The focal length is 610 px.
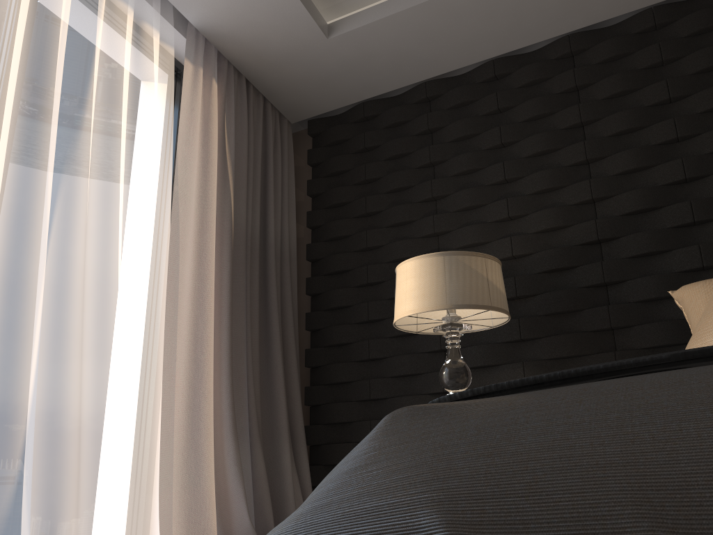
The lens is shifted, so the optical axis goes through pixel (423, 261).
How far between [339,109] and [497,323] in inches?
74.1

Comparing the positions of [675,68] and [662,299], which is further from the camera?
[675,68]

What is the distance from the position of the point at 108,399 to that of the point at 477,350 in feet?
5.01

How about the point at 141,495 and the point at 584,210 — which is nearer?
the point at 141,495

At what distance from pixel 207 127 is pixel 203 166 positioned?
0.20m

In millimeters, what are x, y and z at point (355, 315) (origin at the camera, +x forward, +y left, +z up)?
(3219, 360, -286)

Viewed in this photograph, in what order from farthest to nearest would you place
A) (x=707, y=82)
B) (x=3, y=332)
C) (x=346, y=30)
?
(x=346, y=30) → (x=707, y=82) → (x=3, y=332)

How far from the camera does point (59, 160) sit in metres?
2.13

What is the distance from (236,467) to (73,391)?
760 mm

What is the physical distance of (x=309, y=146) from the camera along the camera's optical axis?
3.78 meters

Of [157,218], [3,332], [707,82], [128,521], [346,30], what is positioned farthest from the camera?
[346,30]

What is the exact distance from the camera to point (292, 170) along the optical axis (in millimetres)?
3669

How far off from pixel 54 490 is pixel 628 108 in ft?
8.93

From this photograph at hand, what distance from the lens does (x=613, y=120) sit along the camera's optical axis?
9.35ft

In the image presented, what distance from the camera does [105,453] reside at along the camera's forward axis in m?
2.10

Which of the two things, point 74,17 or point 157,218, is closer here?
point 74,17

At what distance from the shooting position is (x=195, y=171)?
2.80m

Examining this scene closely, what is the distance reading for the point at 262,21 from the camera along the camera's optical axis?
2887 millimetres

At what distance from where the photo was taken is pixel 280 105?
3569 mm

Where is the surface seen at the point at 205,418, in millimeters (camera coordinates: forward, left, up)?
(2490, 887, -638)

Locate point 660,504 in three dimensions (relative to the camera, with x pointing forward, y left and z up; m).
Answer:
(0.45, -0.17, -0.18)

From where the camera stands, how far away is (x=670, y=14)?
287cm

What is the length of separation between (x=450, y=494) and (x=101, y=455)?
198cm
